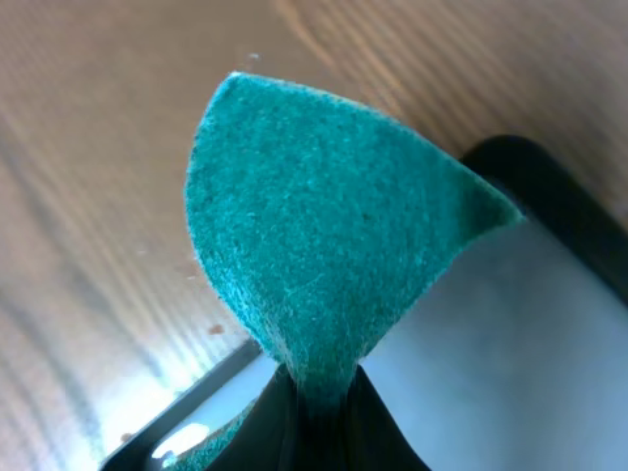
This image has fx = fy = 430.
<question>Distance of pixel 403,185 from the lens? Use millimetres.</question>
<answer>86</answer>
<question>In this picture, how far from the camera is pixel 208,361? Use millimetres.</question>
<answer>231</answer>
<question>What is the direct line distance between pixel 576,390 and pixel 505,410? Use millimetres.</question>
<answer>37</answer>
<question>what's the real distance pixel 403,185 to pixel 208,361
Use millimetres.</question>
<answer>181</answer>
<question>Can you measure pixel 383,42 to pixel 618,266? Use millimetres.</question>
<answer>176</answer>
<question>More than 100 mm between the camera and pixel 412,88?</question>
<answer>yes</answer>
